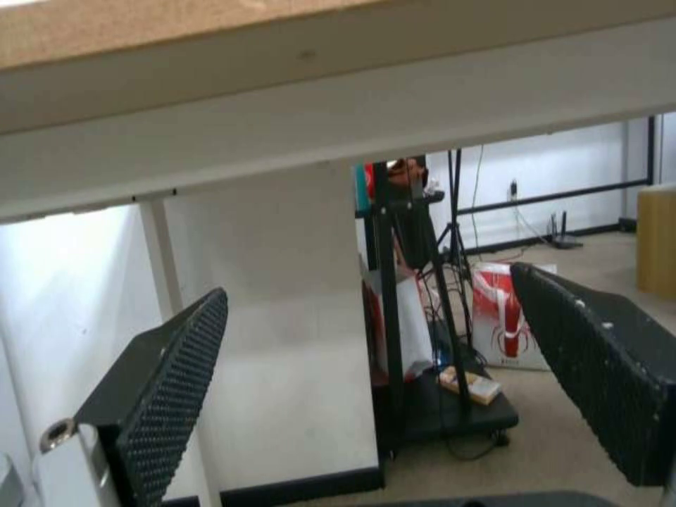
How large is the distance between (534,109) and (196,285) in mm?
798

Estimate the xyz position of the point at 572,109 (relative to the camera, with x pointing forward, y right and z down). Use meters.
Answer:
(0.258, 0.175, -0.085)

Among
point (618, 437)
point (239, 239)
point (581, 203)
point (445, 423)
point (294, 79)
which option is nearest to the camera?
point (618, 437)

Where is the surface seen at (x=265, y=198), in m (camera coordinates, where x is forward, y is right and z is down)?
(0.832, -0.182, -0.107)

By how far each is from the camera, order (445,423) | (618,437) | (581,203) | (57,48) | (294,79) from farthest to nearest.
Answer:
(581,203) > (445,423) > (294,79) > (57,48) > (618,437)

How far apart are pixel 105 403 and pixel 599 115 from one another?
32.9 centimetres

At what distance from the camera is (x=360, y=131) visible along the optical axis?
0.259 metres

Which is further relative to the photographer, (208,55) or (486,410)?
(486,410)

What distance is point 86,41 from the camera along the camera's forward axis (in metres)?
0.162

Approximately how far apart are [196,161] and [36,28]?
0.356 feet

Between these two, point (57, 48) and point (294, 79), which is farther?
point (294, 79)

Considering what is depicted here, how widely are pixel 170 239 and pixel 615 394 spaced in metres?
0.908

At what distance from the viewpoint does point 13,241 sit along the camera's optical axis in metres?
0.835

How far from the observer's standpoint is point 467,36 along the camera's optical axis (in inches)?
8.59

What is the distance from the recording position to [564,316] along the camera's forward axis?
0.092m

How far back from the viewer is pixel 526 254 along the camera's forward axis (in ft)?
9.095

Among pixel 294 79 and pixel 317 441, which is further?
pixel 317 441

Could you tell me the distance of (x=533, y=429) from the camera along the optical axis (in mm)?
1057

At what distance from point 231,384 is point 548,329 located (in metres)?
0.901

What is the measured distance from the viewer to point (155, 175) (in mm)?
261

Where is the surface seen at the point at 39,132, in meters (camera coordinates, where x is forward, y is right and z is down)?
(0.253, -0.228, -0.071)

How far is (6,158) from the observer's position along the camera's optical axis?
0.837 ft

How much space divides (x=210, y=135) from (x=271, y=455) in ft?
2.710
